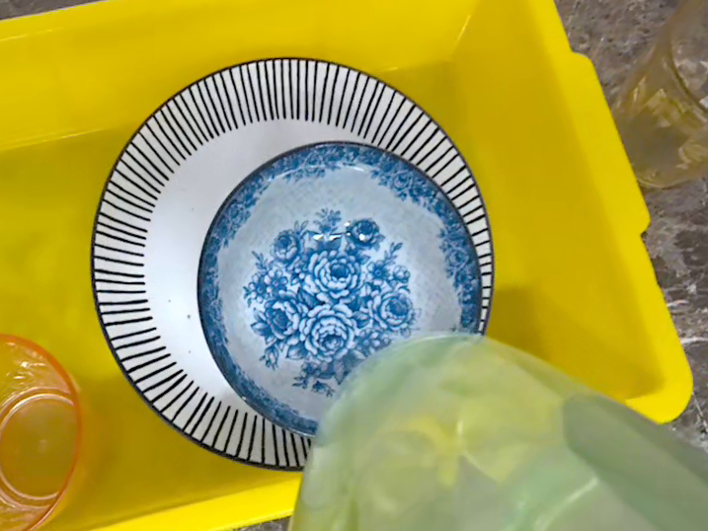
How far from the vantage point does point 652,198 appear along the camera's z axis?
44.1 centimetres

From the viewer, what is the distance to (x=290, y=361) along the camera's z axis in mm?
302

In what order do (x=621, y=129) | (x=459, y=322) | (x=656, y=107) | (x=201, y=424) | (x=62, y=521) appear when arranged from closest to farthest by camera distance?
1. (x=459, y=322)
2. (x=201, y=424)
3. (x=62, y=521)
4. (x=656, y=107)
5. (x=621, y=129)

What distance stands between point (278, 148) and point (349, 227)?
0.080m

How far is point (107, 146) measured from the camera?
39.2cm

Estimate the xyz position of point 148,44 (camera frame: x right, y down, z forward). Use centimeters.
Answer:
(-10.9, -10.8, 33.9)

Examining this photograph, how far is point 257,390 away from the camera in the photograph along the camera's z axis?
10.48 inches

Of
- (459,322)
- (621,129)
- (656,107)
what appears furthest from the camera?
(621,129)

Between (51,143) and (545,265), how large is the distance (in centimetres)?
29.6

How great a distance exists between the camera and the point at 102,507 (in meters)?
0.339

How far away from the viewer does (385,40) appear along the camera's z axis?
39.9cm

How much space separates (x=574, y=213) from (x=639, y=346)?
0.068m

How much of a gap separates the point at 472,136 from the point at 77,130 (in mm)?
243

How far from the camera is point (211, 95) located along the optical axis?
35.2cm

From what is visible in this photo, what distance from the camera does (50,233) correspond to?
375 millimetres

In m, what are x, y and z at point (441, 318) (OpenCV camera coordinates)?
(0.036, 0.022, 0.296)

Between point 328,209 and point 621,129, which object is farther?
point 621,129

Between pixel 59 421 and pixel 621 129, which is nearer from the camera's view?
pixel 59 421

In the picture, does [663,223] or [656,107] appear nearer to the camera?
[656,107]

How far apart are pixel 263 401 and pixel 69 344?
0.529ft

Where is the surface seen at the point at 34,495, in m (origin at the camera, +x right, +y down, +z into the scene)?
(-0.173, 0.116, 0.337)

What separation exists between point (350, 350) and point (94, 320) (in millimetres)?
156

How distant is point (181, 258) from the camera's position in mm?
350
